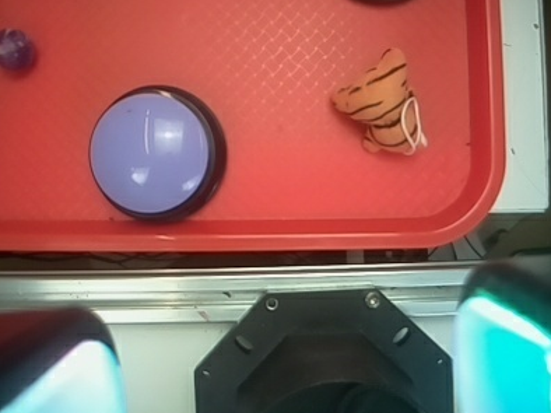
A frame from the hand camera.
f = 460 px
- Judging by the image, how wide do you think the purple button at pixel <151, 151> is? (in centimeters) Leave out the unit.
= 7.5
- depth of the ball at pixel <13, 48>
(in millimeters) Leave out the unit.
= 274
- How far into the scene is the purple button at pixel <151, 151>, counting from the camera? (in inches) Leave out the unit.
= 10.3
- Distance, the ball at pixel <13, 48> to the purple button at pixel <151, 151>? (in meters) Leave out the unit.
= 0.112
